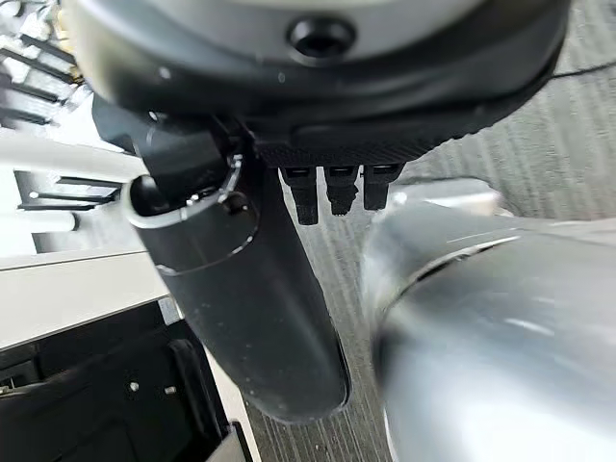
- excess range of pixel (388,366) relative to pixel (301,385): 3 centimetres
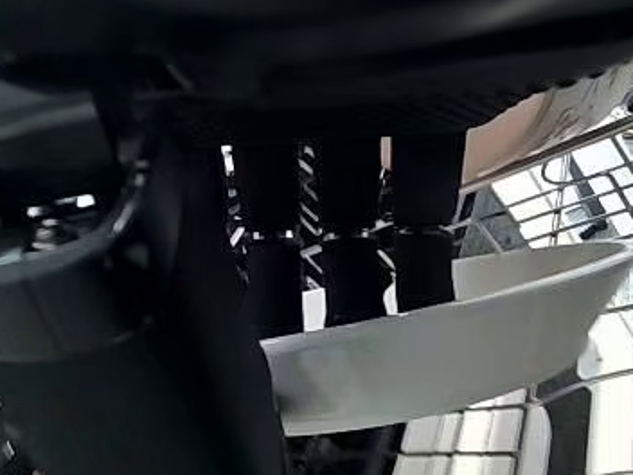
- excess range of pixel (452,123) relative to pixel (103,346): 3 centimetres
